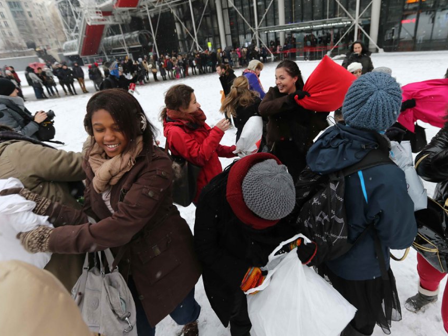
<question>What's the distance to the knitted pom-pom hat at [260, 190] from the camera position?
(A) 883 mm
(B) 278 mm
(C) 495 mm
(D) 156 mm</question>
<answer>(A) 883 mm</answer>
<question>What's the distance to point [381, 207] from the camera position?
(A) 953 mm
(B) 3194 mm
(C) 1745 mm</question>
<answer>(A) 953 mm</answer>
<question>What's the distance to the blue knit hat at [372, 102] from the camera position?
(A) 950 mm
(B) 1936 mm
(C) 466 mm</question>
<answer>(A) 950 mm</answer>
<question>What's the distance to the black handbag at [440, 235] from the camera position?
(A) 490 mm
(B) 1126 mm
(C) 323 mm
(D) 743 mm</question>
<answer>(B) 1126 mm</answer>
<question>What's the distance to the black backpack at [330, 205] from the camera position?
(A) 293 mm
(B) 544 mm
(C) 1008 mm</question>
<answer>(C) 1008 mm</answer>
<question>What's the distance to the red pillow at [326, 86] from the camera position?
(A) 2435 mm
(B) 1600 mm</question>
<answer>(B) 1600 mm</answer>
